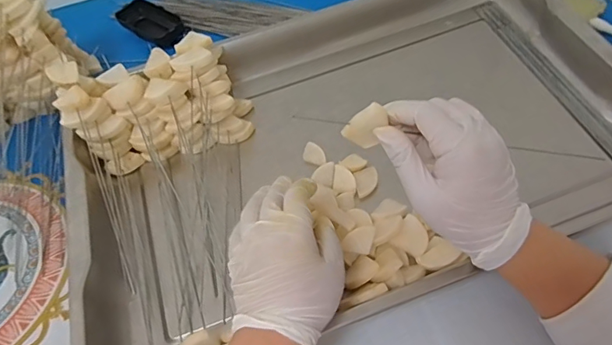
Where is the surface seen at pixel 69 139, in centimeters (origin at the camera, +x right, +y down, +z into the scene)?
(-24.9, -3.2, 51.5)

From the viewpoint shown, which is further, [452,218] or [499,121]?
[499,121]

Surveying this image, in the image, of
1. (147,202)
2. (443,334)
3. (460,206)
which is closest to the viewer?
(460,206)

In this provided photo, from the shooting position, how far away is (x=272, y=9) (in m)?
0.699

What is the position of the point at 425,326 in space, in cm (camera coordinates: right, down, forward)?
(10.4, 13.2, 37.4)

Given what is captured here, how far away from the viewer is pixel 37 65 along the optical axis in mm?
574

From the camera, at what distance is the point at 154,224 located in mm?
494

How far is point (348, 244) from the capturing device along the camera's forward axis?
0.418m

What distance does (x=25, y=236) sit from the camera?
514 millimetres

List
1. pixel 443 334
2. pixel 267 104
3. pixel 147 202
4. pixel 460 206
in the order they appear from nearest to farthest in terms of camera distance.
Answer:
pixel 460 206, pixel 443 334, pixel 147 202, pixel 267 104

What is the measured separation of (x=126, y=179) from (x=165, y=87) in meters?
0.116

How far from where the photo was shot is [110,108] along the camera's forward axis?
1.681ft

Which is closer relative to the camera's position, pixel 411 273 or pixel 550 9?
pixel 411 273

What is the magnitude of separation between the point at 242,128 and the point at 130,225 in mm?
161

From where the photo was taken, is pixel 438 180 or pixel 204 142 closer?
pixel 438 180

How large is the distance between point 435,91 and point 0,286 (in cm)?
51.9

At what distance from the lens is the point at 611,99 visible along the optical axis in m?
0.464

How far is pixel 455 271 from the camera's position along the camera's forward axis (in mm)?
368

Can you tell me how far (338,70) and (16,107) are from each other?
40.7 cm

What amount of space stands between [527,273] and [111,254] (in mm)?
369

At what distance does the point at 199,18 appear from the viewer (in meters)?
0.698

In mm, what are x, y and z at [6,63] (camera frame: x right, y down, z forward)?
(-329, -118, 552)

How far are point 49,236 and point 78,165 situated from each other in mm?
86
